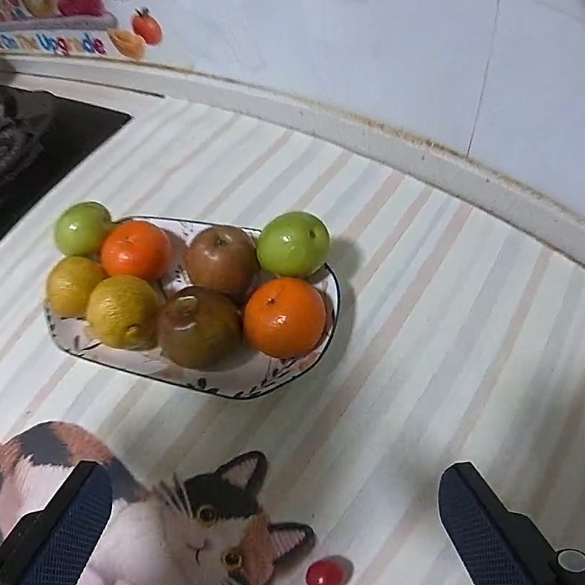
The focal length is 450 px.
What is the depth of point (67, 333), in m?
0.389
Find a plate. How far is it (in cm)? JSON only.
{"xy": [246, 376], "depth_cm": 36.0}
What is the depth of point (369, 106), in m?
0.422
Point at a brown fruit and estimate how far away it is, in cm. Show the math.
Location: (222, 255)
Edges: (189, 245), (257, 273)
Size in the image = sqrt((257 - 189)^2 + (273 - 245)^2) = 74 px
True size: about 6.0 cm
Distance = focal length * true size / size in the image = 450 * 6.0 / 74 = 36.5 cm
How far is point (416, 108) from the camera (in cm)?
38.7
